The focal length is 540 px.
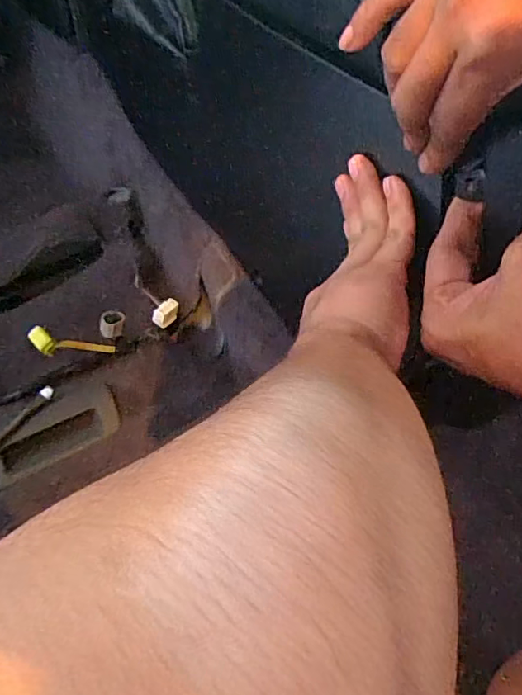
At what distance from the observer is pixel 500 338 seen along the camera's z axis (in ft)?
0.737

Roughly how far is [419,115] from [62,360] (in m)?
0.491

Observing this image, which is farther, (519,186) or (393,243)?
(393,243)

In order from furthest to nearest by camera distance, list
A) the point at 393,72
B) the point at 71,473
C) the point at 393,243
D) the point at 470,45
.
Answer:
the point at 71,473 → the point at 393,243 → the point at 393,72 → the point at 470,45

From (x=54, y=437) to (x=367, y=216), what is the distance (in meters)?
0.404

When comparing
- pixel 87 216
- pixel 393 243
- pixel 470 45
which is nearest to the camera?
pixel 470 45

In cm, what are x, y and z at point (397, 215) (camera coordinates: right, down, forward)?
(7.6, -7.4, 30.2)

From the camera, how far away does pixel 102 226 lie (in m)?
0.746

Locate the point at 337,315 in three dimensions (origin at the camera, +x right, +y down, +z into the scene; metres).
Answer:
(0.037, -0.015, 0.261)

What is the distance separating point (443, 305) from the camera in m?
0.255

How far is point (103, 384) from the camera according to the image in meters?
0.595

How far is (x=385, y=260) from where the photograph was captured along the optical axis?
289 mm

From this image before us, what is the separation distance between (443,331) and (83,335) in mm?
509

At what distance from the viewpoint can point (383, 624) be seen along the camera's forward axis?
123 mm

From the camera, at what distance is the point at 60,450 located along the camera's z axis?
554mm

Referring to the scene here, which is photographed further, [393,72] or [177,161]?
[177,161]

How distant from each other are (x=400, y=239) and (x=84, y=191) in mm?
691

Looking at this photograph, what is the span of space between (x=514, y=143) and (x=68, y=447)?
48.0 centimetres

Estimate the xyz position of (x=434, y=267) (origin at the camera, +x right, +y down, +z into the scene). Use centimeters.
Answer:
(8.7, -4.0, 27.2)

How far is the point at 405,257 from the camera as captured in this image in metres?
0.294

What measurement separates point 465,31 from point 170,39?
43.0 centimetres

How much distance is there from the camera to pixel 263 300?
56.9 cm

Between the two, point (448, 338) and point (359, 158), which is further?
point (359, 158)
